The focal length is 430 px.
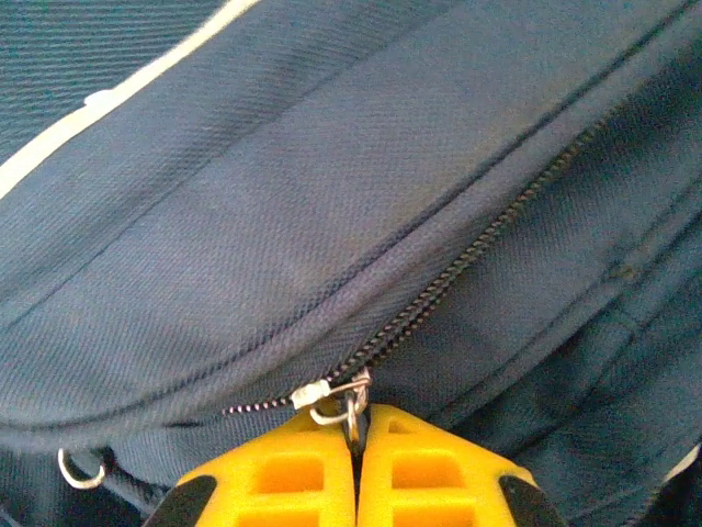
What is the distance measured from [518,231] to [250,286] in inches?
2.45

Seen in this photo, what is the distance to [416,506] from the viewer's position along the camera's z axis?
58 millimetres

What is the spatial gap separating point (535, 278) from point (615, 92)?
4.1 centimetres

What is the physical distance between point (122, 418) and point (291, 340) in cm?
3.3

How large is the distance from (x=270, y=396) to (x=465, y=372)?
0.156 feet

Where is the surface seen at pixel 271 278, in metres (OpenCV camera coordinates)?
(-0.014, 0.002, 0.076)

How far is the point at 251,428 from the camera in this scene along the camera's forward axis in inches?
3.61

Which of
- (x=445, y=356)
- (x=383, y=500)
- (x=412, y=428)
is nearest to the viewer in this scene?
(x=383, y=500)

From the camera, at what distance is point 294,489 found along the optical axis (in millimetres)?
71

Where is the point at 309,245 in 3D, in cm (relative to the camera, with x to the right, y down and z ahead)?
(-0.7, -0.4, 7.6)

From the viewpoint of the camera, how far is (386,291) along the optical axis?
75mm

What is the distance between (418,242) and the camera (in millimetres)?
74

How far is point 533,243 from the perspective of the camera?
3.92 inches

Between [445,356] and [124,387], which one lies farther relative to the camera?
[445,356]

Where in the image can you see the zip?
(473, 258)

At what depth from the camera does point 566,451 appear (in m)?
0.107

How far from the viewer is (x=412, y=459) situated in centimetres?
7.1
